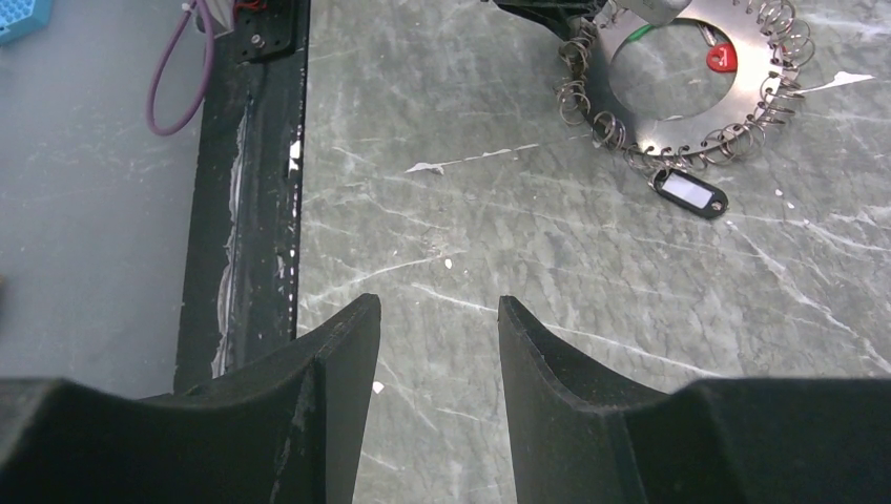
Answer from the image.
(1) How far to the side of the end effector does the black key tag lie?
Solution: I need to move sideways to line up with the black key tag, and the move is 0.166m to the right.
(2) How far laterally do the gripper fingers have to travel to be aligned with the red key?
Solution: The left/right gap between the gripper fingers and the red key measures 0.200m to the right.
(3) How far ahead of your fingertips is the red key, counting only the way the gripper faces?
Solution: Measured along the approach axis, the fingertips are short of the red key by 0.239m.
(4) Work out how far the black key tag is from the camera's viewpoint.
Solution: From the lens, the black key tag is about 0.306m away.
